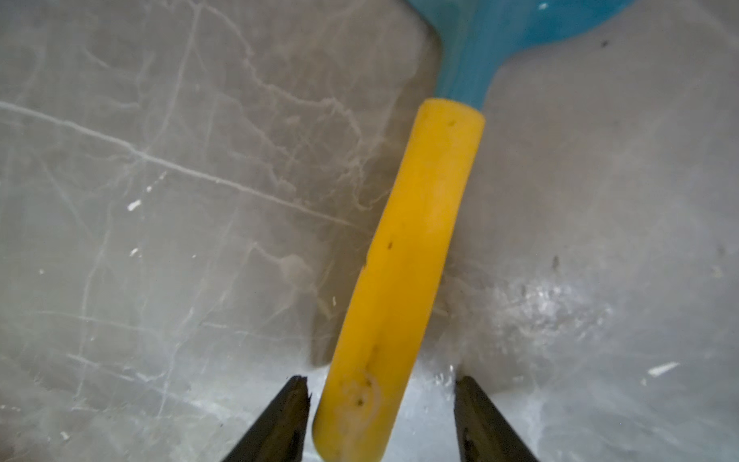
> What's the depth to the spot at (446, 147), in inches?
2.7 in
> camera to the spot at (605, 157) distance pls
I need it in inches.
3.0 in
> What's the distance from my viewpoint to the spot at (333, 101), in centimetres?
8.5 cm
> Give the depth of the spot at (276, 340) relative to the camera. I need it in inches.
4.2 in
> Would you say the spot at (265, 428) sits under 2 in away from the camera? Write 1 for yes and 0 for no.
0
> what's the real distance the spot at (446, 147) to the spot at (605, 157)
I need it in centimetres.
4.9 cm
